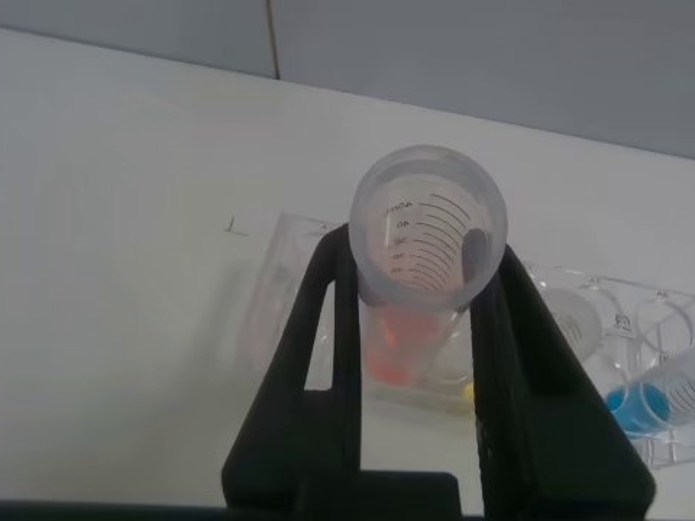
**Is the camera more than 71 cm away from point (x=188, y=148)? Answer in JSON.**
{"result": false}

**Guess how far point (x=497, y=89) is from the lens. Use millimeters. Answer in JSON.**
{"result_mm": 370}

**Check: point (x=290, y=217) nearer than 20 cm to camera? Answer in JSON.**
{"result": false}

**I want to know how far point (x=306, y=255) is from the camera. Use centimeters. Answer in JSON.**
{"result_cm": 33.3}

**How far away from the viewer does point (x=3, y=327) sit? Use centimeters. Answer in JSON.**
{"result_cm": 30.5}

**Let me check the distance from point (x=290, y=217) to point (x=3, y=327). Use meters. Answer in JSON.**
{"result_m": 0.195}

